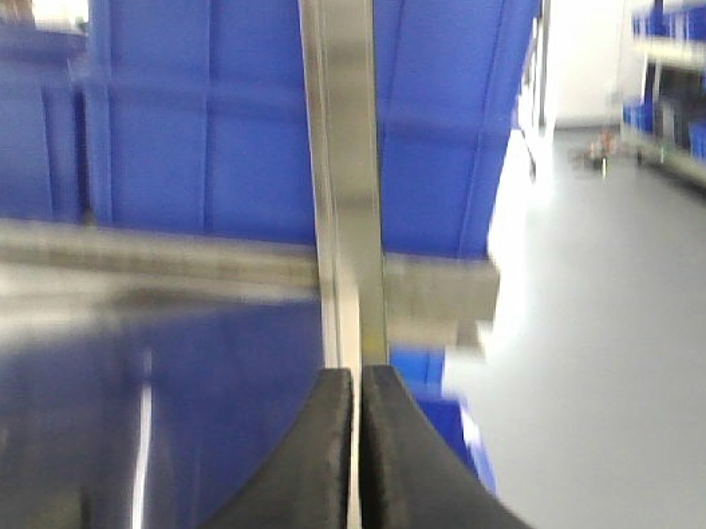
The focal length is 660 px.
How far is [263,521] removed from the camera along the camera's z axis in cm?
7.4

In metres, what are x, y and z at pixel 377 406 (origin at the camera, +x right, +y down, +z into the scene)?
(0.004, 0.023, 0.107)

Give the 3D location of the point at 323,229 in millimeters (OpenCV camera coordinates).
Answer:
(-28, -34, 635)

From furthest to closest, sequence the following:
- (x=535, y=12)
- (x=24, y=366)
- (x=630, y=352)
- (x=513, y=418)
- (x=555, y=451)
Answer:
(x=630, y=352)
(x=513, y=418)
(x=555, y=451)
(x=535, y=12)
(x=24, y=366)

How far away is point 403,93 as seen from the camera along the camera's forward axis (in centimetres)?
67.8

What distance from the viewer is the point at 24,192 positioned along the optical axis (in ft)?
2.499

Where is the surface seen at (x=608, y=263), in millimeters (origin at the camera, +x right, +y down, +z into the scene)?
(1081, -6, 2806)

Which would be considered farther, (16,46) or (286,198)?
(16,46)

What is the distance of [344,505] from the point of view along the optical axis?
0.271 feet

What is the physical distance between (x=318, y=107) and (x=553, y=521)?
123.4cm

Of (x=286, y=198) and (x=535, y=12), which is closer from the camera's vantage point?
(x=535, y=12)

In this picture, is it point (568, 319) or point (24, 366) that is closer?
point (24, 366)

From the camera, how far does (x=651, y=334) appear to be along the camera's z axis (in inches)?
88.14

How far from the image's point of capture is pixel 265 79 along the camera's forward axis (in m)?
0.671

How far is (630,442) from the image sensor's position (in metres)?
1.718

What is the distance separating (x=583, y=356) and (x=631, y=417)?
322 mm

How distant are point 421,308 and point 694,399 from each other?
1502 millimetres

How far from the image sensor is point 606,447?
5.600ft

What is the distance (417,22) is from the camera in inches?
25.64

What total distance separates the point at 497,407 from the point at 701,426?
1.716 ft

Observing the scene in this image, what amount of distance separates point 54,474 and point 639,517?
1.414m

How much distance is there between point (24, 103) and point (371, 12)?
15.99 inches

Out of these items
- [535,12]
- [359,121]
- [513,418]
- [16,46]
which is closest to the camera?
[359,121]
